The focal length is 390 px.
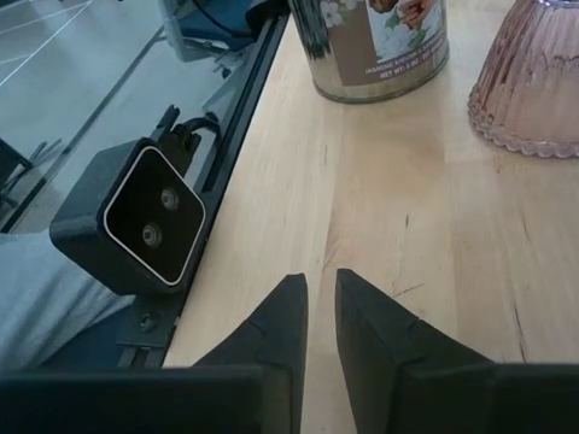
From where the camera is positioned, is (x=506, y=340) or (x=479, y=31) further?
(x=479, y=31)

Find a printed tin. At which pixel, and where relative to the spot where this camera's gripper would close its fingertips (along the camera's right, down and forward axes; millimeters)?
(374, 50), offset (31, -99, 78)

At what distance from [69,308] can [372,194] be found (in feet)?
1.77

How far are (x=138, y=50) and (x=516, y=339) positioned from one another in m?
3.02

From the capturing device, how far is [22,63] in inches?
129.42

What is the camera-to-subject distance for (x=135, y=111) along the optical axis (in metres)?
2.06

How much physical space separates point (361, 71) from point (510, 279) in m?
0.12

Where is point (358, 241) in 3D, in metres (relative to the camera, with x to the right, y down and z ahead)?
(0.027, 0.010, 0.155)

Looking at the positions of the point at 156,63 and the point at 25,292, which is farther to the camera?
the point at 156,63

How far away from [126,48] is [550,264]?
124.67 inches

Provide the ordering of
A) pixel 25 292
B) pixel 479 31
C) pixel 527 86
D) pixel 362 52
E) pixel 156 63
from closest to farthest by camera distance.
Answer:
pixel 527 86 < pixel 362 52 < pixel 479 31 < pixel 25 292 < pixel 156 63

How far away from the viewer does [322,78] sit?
0.21m

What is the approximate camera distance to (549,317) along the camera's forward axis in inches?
4.55

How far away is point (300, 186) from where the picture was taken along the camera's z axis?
18.5 centimetres

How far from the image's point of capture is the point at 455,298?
12.8cm

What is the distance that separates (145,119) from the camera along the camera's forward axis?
1.96 meters

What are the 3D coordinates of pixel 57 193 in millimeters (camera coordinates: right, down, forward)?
(-1084, -110, 1802)

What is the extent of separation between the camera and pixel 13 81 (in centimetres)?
314.2
